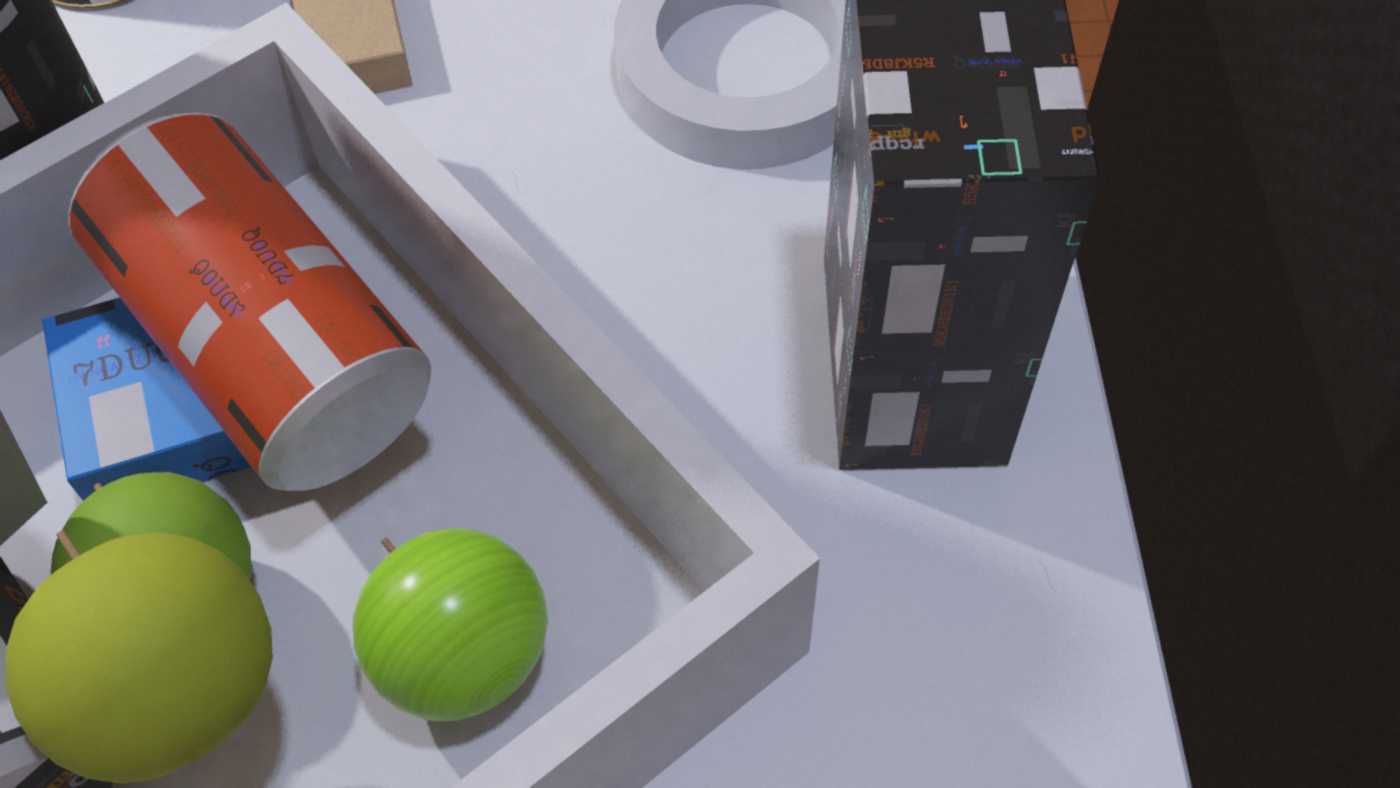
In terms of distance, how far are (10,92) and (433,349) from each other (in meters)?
0.171

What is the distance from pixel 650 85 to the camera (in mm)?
618

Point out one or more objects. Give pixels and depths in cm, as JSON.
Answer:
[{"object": "box", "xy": [950, 223], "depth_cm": 42.8}]

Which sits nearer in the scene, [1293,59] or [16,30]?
[16,30]

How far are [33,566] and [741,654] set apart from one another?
10.10 inches

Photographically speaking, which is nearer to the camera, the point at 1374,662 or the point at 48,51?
the point at 48,51

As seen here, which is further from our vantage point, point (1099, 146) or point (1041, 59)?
point (1099, 146)

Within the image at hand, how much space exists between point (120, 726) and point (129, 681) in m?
0.013

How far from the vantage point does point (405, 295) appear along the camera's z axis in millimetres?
593

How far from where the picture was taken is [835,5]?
0.639 metres

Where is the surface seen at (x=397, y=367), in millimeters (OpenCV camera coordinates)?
(-96, -8, 485)

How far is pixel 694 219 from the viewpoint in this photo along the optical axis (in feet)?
2.010

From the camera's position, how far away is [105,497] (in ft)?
1.586

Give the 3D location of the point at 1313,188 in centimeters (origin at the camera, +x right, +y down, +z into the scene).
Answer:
(27.5, -9.2, 68.4)

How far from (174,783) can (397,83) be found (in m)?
0.303

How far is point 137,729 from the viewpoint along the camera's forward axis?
0.403m

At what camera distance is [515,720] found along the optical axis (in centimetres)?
50.4

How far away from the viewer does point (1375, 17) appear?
0.616 meters
